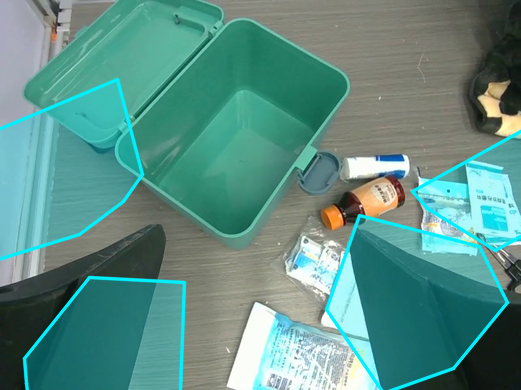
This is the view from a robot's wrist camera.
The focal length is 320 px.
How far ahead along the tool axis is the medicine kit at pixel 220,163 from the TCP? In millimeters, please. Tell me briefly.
Around 228 millimeters to go.
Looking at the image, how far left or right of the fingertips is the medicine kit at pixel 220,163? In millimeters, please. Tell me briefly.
It comes to 53 millimeters left.
